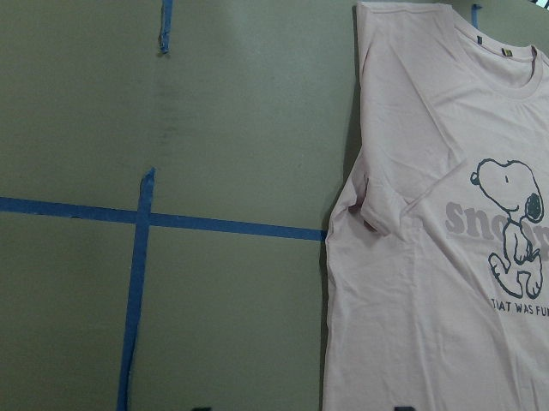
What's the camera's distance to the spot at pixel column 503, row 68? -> 53.5 centimeters.
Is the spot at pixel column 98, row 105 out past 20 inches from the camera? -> No.
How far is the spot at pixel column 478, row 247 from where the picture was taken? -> 43.5 centimeters.
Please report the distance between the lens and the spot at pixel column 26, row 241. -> 27.5 centimeters.
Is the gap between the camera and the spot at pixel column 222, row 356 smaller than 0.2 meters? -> No.
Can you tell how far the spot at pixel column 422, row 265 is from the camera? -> 39.9 centimeters.
